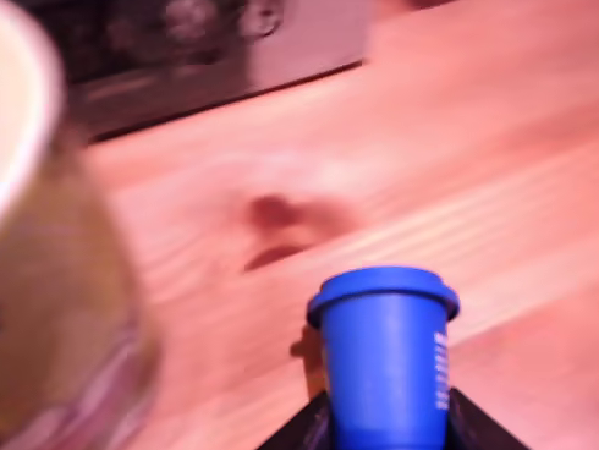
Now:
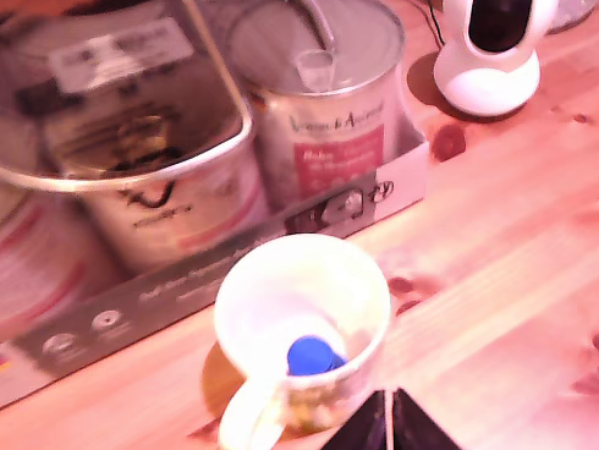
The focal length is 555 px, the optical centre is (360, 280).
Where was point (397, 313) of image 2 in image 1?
[254, 264]
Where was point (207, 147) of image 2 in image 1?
out of view
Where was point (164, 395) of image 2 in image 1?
out of view
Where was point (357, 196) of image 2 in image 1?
[196, 2]
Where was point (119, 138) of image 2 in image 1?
out of view
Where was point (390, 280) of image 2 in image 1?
[257, 200]
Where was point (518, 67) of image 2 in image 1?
out of view
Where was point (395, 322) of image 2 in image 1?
[240, 283]
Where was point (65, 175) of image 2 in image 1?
out of view
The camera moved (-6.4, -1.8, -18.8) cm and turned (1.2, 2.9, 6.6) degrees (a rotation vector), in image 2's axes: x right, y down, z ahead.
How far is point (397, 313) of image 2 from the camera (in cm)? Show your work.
Match in image 1: (254, 264)
Lens distortion: small
With the camera's turn undone = (254, 264) rotated by (-1.2, -2.9, -6.6) degrees = (224, 290)
Shift in x = 224 - 397 = -173 px
Pixels from centre = 224 - 360 = -136 px
Depth = (focal length * move right - pixels from centre * move ahead) / shift = (555 * (-6.4) - (-136) * (-18.8)) / (-173) = (-3552 - 2556.8) / (-173) = -6108.8 / (-173) = 35.3 cm
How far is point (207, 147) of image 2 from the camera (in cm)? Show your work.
Match in image 1: out of view, so can't triangulate
Estimated depth ≈ 25.9 cm
